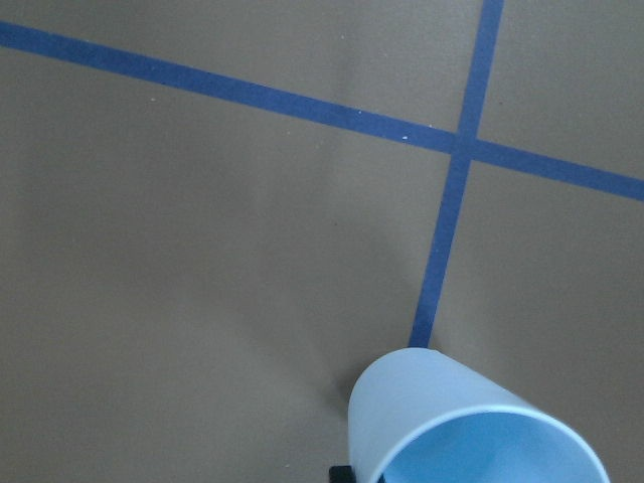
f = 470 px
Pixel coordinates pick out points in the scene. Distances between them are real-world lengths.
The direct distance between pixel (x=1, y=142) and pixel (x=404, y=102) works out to 0.174 metres.
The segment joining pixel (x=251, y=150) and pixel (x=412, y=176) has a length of 0.075 metres.
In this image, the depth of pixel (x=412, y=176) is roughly 0.217 metres.
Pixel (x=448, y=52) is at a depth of 0.214 metres.
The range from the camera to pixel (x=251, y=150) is 0.207 metres.
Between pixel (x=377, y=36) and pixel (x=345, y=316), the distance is 0.128 metres.
